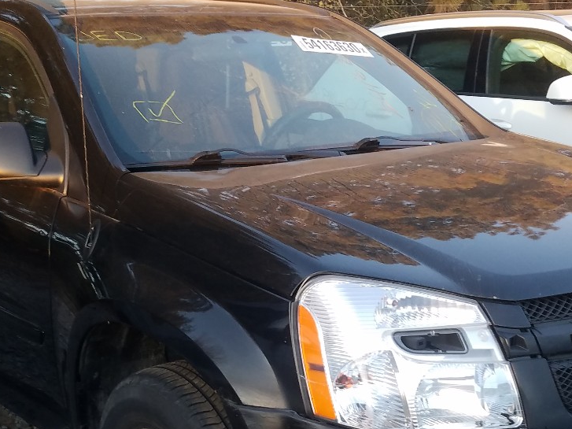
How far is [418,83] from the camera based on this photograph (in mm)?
4408

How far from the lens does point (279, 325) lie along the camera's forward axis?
8.43 ft

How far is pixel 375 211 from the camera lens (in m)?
2.92

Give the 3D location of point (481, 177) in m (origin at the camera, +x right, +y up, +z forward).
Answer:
(0.61, 0.11, 3.32)

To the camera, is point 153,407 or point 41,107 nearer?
point 153,407

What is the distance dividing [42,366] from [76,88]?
0.92 m

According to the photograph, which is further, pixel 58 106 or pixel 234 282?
pixel 58 106

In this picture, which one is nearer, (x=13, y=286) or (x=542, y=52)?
(x=13, y=286)

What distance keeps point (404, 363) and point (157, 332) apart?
0.73 m

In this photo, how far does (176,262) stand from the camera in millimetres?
2865

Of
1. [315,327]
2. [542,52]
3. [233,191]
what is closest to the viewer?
[315,327]

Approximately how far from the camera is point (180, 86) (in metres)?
3.64

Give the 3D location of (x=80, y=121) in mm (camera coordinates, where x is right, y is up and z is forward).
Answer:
(-645, 290, 3386)

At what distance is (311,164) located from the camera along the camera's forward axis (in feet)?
11.2

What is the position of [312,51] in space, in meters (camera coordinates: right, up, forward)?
(0.10, 0.62, 4.15)

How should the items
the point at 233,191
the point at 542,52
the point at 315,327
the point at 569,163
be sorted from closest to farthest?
1. the point at 315,327
2. the point at 233,191
3. the point at 569,163
4. the point at 542,52

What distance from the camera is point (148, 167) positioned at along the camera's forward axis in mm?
3280

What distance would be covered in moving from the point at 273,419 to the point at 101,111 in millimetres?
1323

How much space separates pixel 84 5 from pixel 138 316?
4.74 feet

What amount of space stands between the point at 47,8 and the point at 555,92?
11.2ft

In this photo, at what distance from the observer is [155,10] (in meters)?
3.99

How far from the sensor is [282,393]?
2.53 m

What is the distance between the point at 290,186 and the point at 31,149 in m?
0.90
